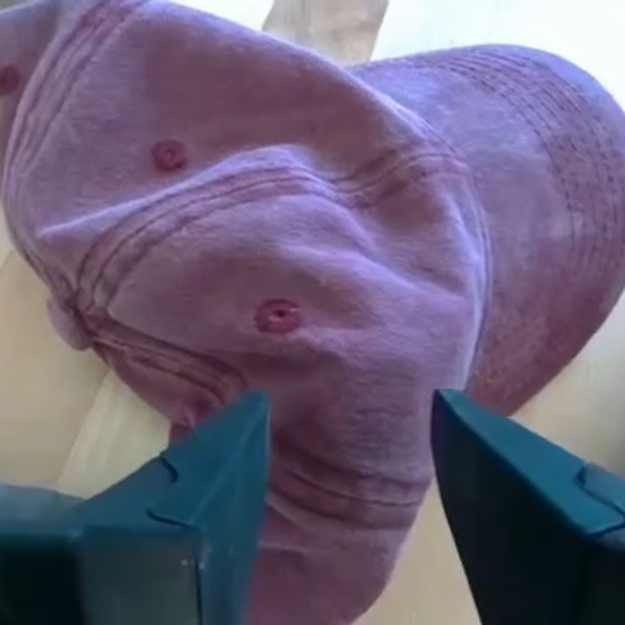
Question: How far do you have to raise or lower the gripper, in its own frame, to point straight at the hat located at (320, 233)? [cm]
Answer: up by 2.9 centimetres

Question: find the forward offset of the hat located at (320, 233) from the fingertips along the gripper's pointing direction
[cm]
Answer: approximately 3.2 centimetres

